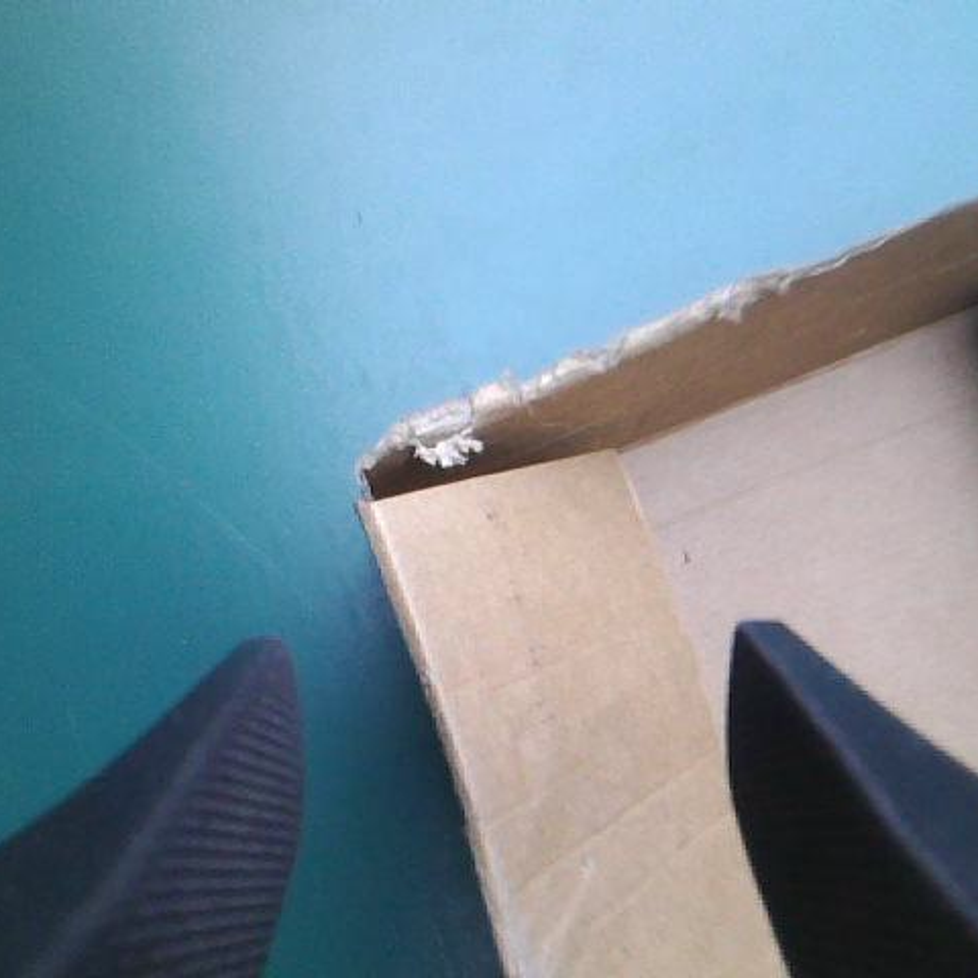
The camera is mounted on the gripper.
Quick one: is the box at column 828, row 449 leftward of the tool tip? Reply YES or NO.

NO.

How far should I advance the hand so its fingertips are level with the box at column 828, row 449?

9 inches.

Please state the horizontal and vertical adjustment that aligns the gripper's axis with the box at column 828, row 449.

4 inches to the right, then 2 inches down.

